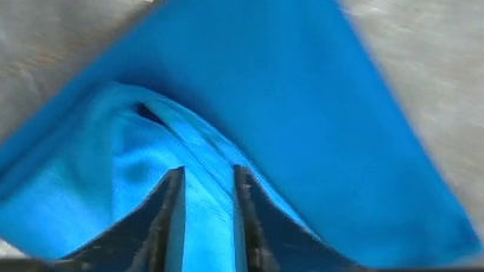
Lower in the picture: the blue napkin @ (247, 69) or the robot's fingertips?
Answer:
the robot's fingertips
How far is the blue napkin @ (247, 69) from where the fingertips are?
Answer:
6.1 cm
